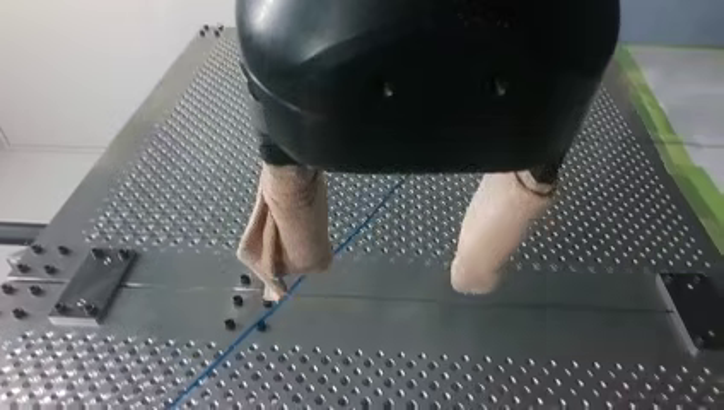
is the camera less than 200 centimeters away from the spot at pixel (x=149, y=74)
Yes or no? yes
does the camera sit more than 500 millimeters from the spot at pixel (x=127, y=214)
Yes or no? yes
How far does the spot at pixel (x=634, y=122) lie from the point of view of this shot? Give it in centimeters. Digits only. 81.8
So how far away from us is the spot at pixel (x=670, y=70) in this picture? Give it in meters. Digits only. 0.971
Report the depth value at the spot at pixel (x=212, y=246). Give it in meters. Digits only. 0.595
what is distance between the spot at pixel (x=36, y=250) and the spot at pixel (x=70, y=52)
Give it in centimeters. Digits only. 117.8
